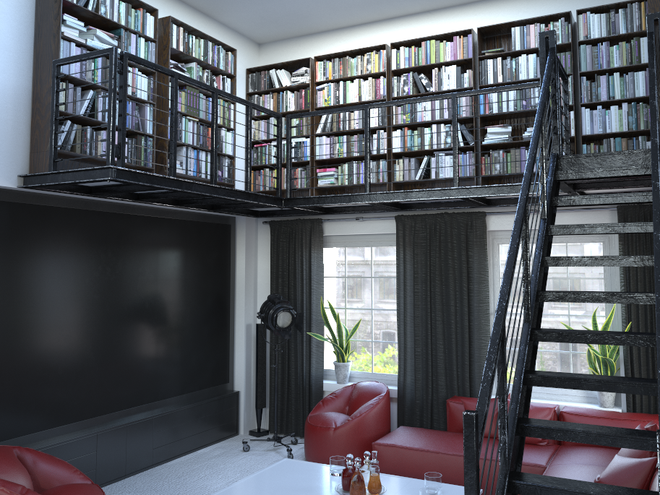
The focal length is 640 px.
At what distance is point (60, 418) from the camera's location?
17.1 feet

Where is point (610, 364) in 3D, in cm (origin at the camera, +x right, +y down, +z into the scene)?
(244, 101, 564)

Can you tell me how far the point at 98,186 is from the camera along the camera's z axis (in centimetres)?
518

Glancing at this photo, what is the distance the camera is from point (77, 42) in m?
4.86

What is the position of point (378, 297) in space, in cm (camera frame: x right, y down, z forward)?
(52, 53, 695)

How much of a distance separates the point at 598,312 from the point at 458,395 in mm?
1516

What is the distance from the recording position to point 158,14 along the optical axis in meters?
6.06

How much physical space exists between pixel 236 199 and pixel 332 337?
2.11m

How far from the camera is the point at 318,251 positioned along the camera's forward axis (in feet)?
23.1

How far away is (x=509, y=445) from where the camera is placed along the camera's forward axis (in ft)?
8.50

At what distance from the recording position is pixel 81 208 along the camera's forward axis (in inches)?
212

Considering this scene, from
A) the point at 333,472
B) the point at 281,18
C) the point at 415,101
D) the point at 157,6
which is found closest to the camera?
the point at 333,472

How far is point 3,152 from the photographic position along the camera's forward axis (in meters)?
4.62

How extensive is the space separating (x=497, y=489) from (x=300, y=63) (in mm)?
5636

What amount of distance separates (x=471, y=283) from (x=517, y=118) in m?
1.66

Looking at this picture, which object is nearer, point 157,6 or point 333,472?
point 333,472

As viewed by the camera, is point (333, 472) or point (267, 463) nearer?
point (333, 472)

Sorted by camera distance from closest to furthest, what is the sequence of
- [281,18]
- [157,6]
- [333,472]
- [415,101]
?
1. [333,472]
2. [415,101]
3. [157,6]
4. [281,18]

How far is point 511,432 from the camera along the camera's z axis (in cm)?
263

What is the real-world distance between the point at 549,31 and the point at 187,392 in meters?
4.76

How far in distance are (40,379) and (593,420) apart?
449 centimetres

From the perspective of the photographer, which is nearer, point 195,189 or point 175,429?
point 195,189

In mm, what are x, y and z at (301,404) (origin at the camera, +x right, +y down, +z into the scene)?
(-305, 1691, 7027)
